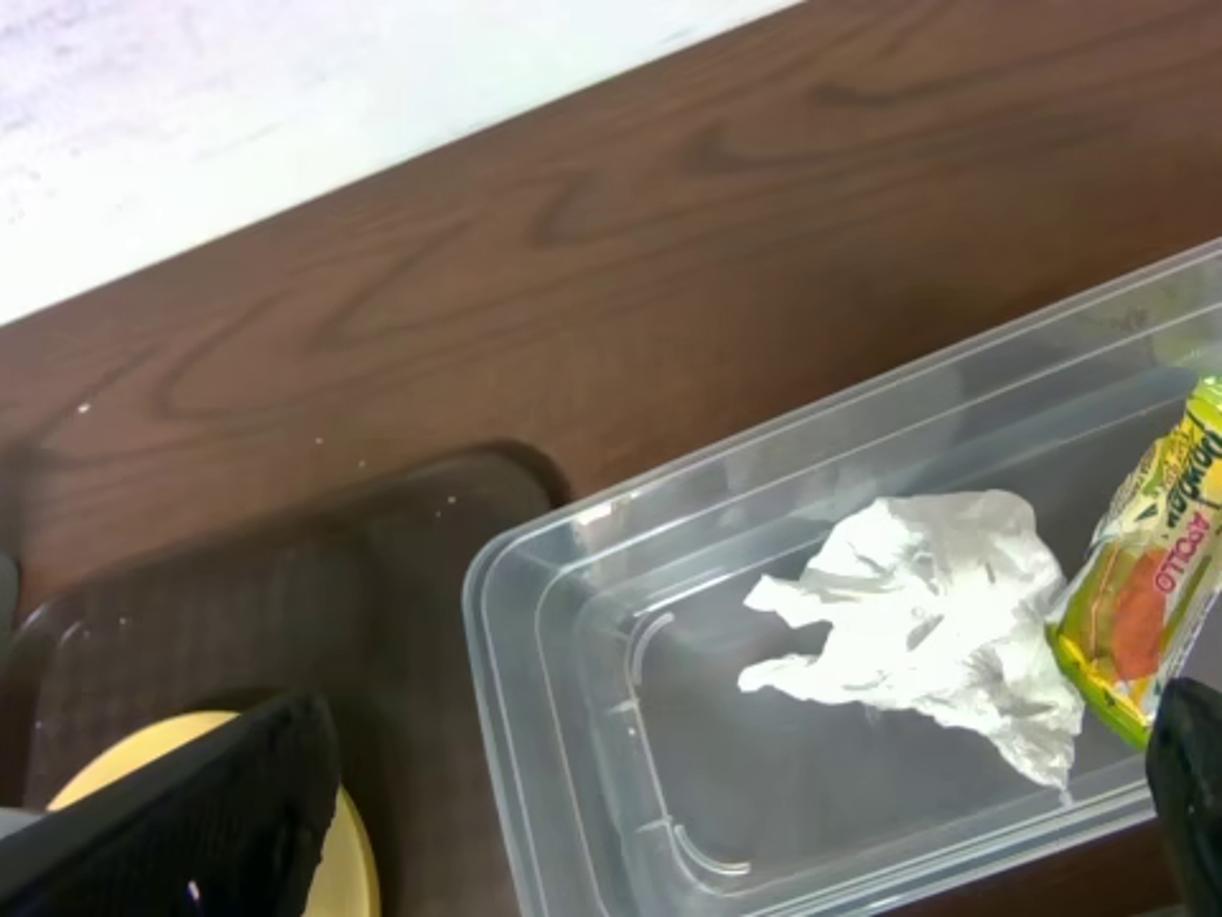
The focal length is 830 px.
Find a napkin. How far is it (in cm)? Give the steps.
Pixel: (922, 625)
Edge pixels: (903, 711), (977, 491)
Apparent span = √((977 − 903)² + (711 − 491)²) = 232 px
Physical span ≈ 8.3 cm
Distance from the camera = focal length × physical span ÷ apparent span = 830 × 8.3 ÷ 232 = 29.7 cm
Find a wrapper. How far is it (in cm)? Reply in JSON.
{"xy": [1182, 551], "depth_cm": 28.3}
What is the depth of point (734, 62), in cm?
45.6
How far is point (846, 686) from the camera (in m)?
0.301
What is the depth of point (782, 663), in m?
0.307
